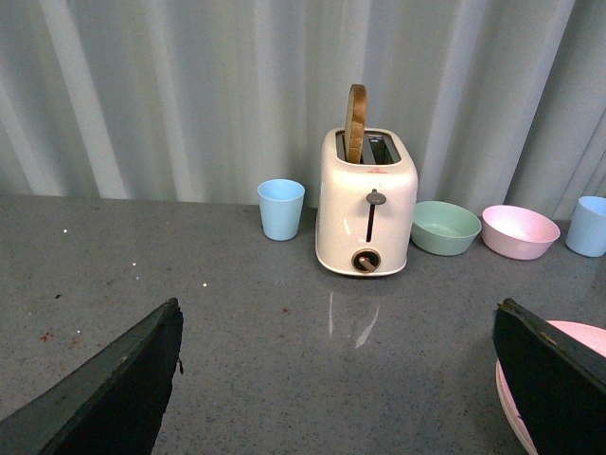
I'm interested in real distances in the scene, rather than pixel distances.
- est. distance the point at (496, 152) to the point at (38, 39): 80.4 cm
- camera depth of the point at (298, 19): 59.3 cm
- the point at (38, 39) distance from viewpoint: 62.9 cm
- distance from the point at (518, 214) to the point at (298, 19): 52.0 cm
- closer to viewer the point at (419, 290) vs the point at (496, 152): the point at (419, 290)
